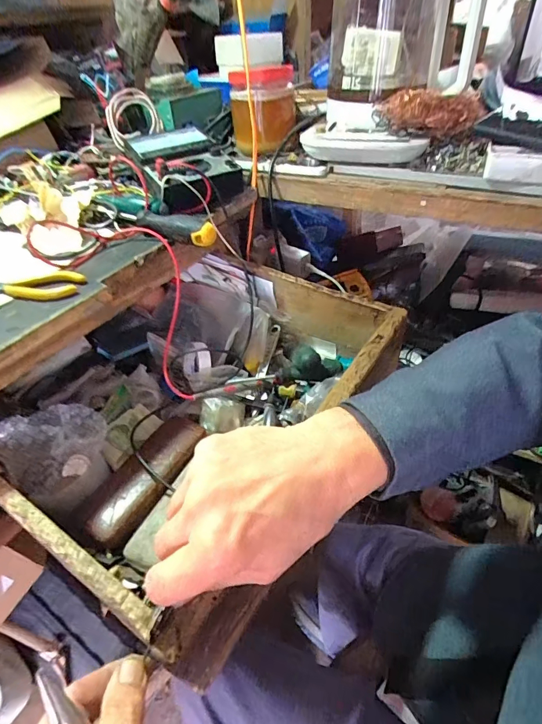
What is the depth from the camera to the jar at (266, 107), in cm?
58.9
